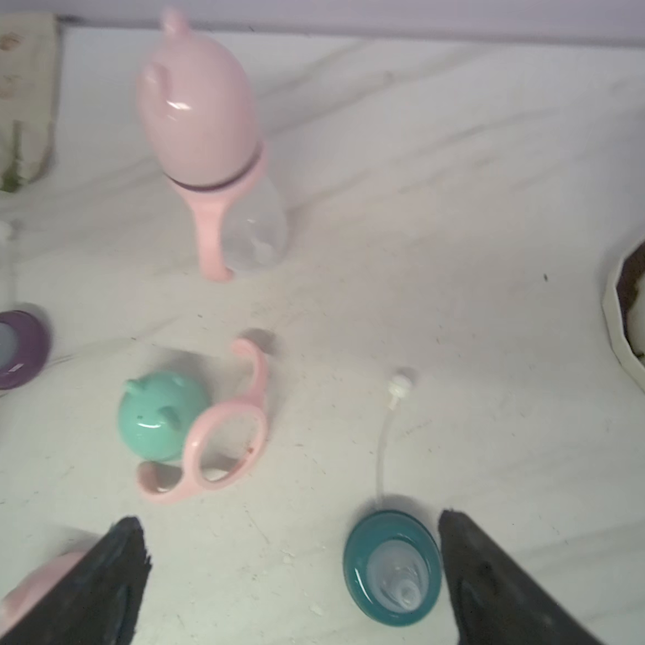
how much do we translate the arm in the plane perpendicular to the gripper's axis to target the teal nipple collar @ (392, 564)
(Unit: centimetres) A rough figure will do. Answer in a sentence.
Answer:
To line the gripper up with the teal nipple collar @ (392, 564), it should move 7 centimetres to the right and 16 centimetres down.
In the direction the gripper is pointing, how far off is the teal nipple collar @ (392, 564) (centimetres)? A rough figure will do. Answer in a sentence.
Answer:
Measured along the approach axis, the fingertips are short of the teal nipple collar @ (392, 564) by 9 centimetres.
